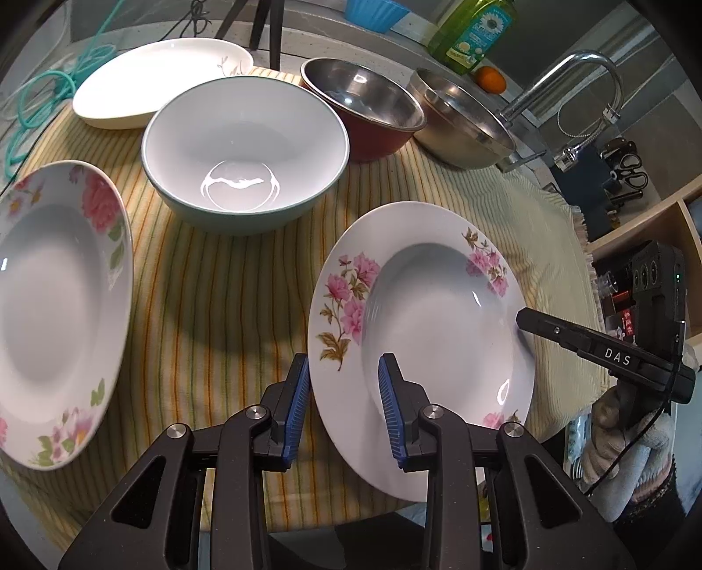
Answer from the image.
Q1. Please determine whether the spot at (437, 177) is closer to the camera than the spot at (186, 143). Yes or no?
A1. No.

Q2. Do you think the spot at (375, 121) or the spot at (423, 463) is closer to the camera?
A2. The spot at (423, 463).

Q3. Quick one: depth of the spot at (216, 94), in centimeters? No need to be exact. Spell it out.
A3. Twelve centimetres.

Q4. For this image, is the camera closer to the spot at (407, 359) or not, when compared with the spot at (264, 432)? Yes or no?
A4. No.

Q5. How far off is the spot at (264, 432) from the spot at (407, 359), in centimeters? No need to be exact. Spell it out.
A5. Eleven centimetres.

